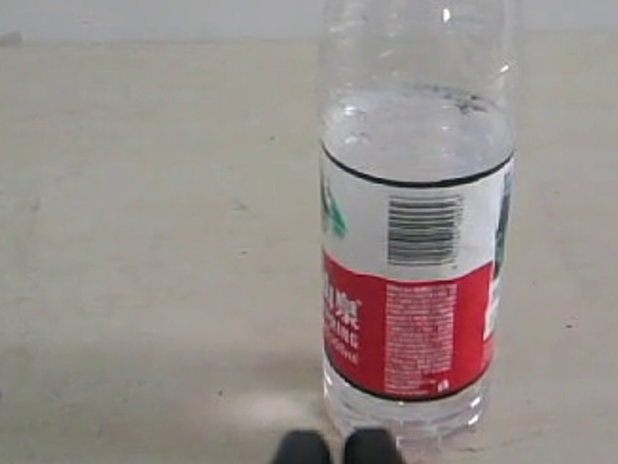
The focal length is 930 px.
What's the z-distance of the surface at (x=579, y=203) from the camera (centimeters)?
Estimated at 49.0 centimeters.
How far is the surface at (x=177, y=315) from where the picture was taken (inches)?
That's 16.6 inches.
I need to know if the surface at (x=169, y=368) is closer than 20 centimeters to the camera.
Nope
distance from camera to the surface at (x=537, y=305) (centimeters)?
Estimated at 41.9 centimeters.
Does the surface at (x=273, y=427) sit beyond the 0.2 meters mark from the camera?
Yep
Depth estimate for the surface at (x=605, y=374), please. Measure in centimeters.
I'd estimate 37.9 centimeters.
